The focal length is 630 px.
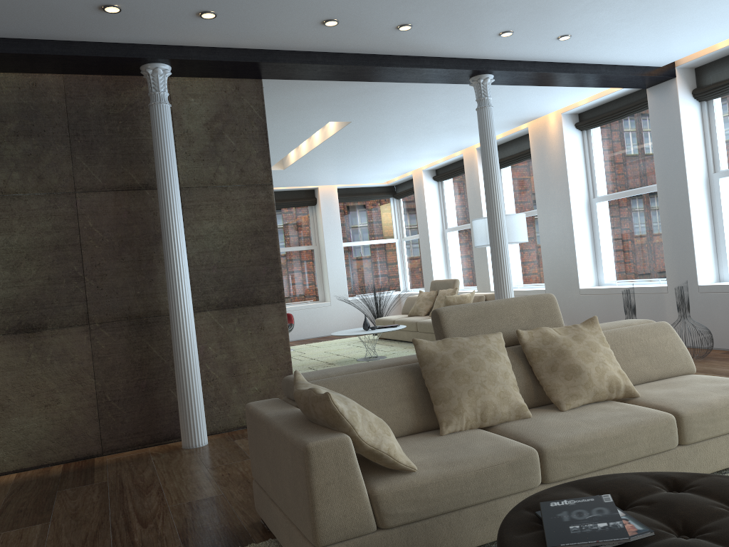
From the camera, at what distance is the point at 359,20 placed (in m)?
4.58

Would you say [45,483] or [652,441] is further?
[45,483]

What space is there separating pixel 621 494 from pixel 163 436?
380 centimetres

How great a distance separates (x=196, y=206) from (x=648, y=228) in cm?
542

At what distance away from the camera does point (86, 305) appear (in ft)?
15.7

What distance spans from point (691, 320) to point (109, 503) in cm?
597

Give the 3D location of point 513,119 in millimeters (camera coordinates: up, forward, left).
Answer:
(2043, 8366, -1976)

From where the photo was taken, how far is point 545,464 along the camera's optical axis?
8.60ft

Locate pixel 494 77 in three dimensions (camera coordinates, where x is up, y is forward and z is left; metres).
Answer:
(1.86, 6.02, -1.24)

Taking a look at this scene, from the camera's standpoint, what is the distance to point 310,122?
24.2 ft

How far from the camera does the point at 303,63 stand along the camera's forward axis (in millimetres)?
5072

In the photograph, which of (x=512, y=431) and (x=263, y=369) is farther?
(x=263, y=369)

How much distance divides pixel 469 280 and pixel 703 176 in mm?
5068

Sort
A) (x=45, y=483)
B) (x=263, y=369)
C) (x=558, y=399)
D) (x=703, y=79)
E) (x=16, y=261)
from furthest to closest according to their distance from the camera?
(x=703, y=79) → (x=263, y=369) → (x=16, y=261) → (x=45, y=483) → (x=558, y=399)

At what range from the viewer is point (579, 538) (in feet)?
5.71

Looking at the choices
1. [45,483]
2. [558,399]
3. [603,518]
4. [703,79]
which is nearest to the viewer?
[603,518]

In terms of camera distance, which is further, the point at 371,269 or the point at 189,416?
the point at 371,269

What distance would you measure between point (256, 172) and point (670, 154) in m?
4.52

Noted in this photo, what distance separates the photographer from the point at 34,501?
12.6ft

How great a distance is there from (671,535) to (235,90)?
4.61 metres

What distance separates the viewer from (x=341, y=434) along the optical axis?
2311 mm

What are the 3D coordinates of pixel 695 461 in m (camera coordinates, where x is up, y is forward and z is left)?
(-0.88, 2.96, -1.55)

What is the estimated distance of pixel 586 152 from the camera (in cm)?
844
